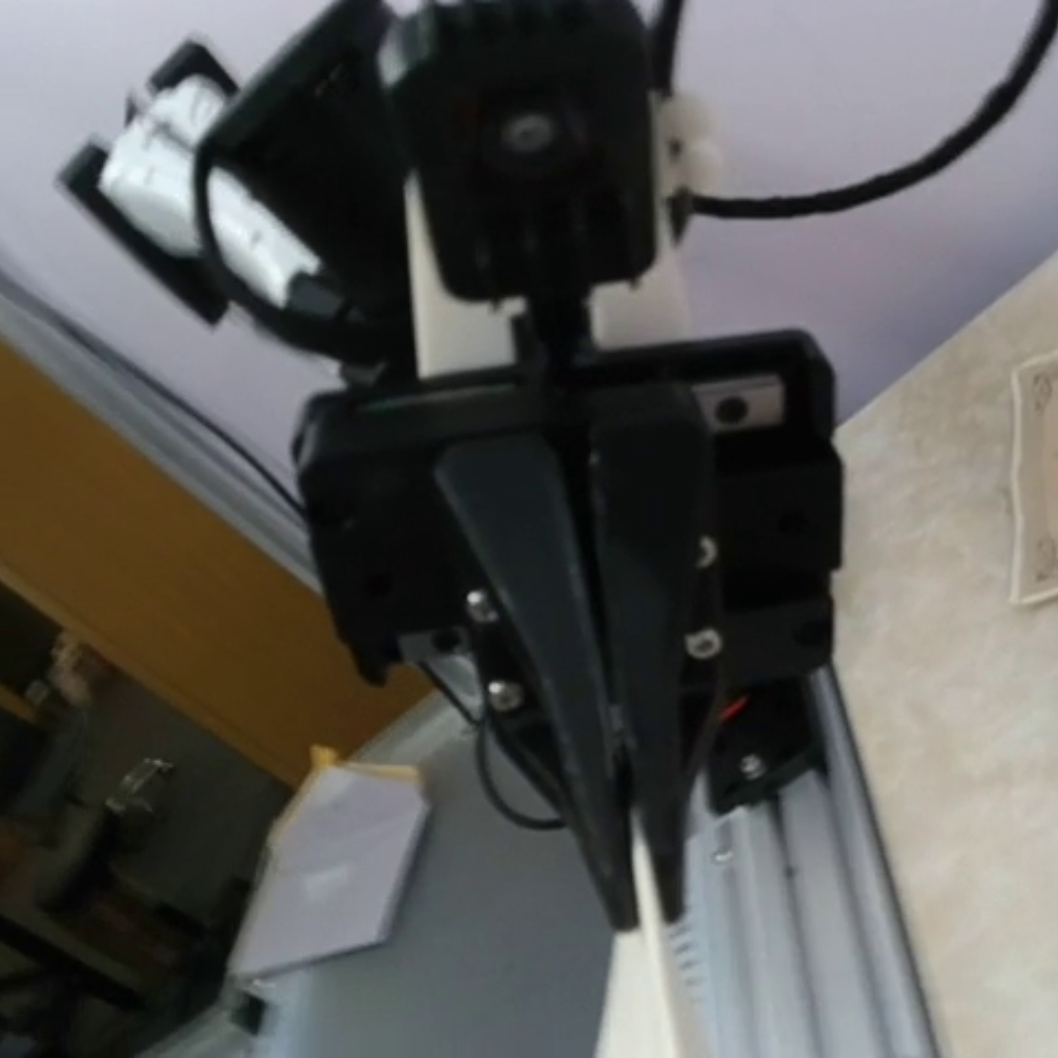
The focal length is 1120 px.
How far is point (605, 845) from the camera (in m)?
0.148
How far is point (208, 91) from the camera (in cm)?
44.4
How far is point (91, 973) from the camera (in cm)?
312.5
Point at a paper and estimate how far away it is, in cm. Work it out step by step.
Pixel: (342, 843)
Opposite edges: (303, 961), (367, 769)
Size in pixels = √((367 − 303)² + (961 − 769)²) = 202 px
Real size ≈ 15.4 cm
Depth = focal length × real size ÷ size in pixels = 1120 × 15.4 ÷ 202 = 85.4 cm
